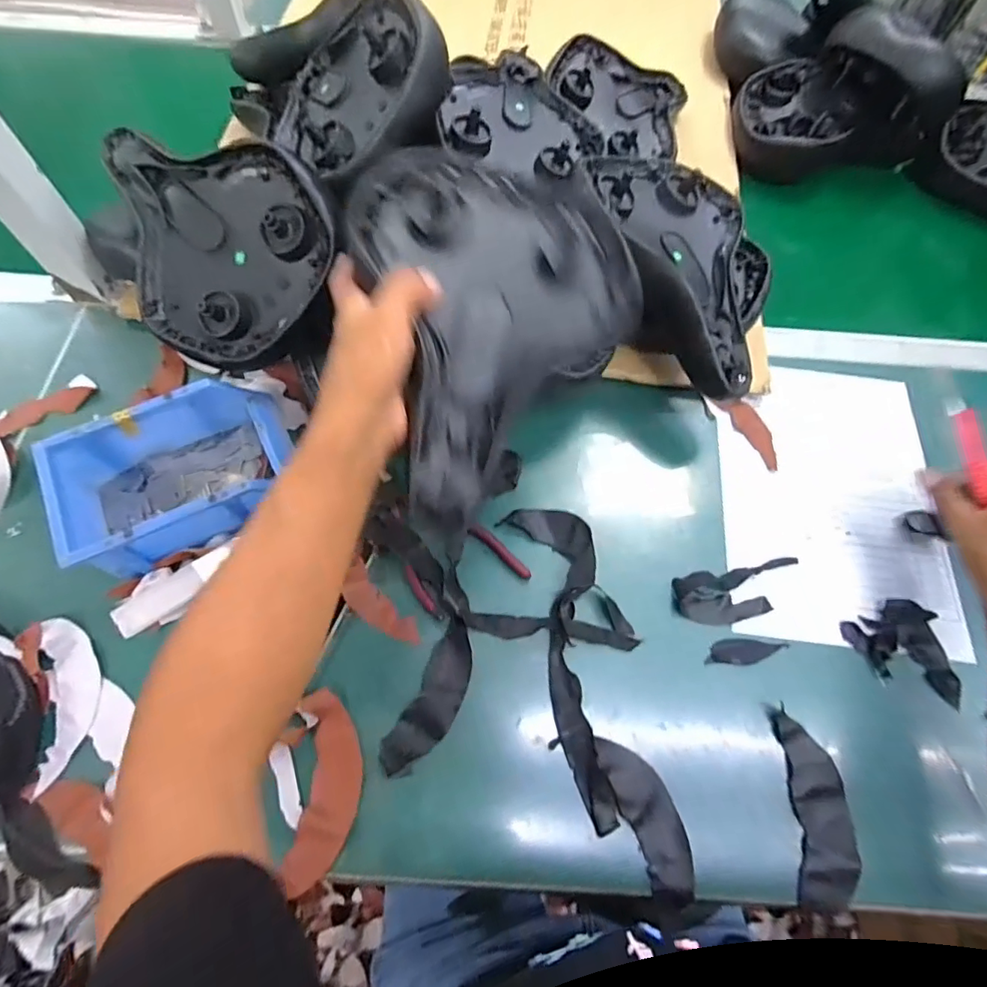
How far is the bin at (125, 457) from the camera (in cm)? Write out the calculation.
Endpoints: (47, 524), (287, 433)
Real size ≈ 21.8 cm
Size in the image = sqrt((287 - 47)^2 + (524 - 433)^2) = 257 px
Focal length ≈ 520 px
Distance = focal length * real size / size in the image = 520 * 21.8 / 257 = 44.1 cm
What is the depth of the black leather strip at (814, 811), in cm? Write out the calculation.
Endpoints: (782, 707), (815, 913)
Real size ≈ 15.7 cm
Size in the image = sqrt((815 - 782)^2 + (913 - 707)^2) = 209 px
Distance = focal length * real size / size in the image = 520 * 15.7 / 209 = 39.1 cm
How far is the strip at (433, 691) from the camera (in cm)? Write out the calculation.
Endpoints: (468, 632), (386, 777)
Real size ≈ 13.0 cm
Size in the image = sqrt((468 - 386)^2 + (777 - 632)^2) = 167 px
Distance = focal length * real size / size in the image = 520 * 13.0 / 167 = 40.5 cm
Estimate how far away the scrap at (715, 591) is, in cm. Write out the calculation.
Endpoints: (671, 584), (798, 563)
Real size ≈ 11.3 cm
Size in the image = sqrt((798 - 671)^2 + (584 - 563)^2) = 129 px
Distance = focal length * real size / size in the image = 520 * 11.3 / 129 = 45.6 cm
